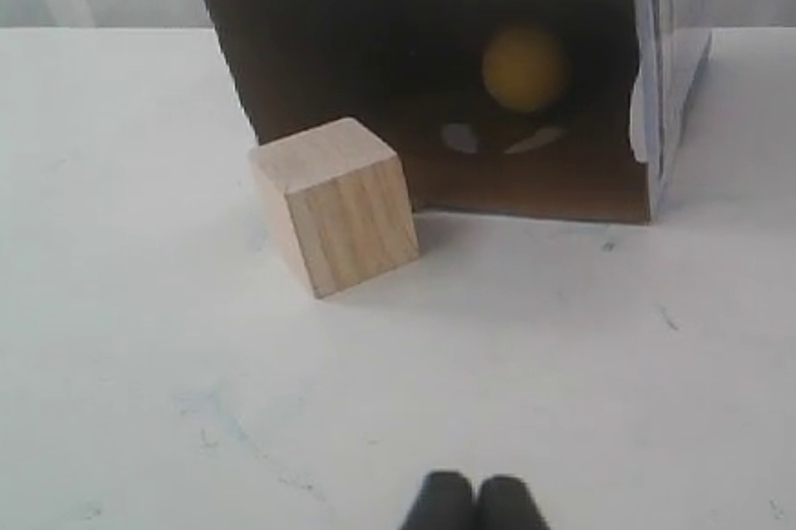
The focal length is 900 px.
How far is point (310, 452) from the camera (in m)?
0.363
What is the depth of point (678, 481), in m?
0.326
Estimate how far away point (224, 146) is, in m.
0.617
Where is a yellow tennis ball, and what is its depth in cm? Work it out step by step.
Location: (523, 64)
Opposite edges: (483, 69), (569, 69)
Span in the image = 569 − 483 = 86 px
True span ≈ 4.4 cm
Depth = focal length × true span ÷ span in the image = 900 × 4.4 ÷ 86 = 46.0 cm
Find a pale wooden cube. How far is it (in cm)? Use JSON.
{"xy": [334, 188], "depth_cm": 42.6}
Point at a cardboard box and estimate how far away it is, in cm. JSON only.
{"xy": [354, 13], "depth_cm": 45.5}
